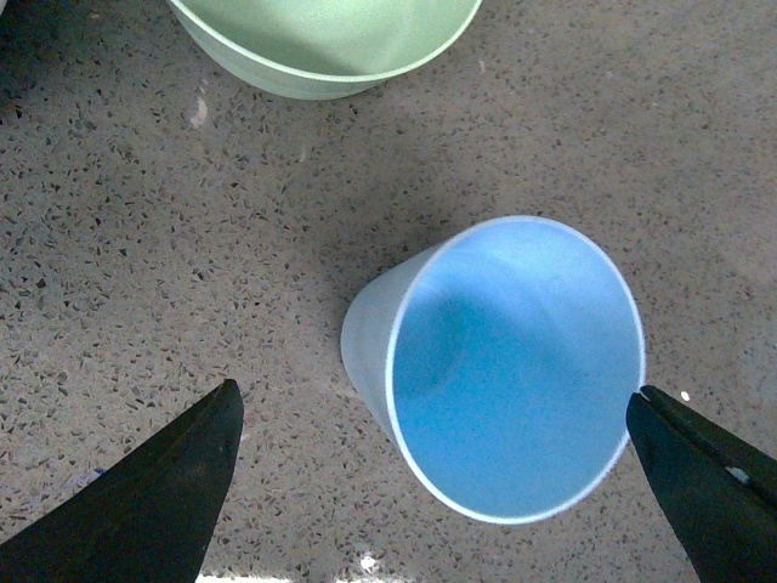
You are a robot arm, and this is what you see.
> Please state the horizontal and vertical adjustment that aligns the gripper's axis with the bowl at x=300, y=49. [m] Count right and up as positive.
(-0.042, 0.060)
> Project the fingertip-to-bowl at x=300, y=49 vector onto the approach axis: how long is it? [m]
0.130
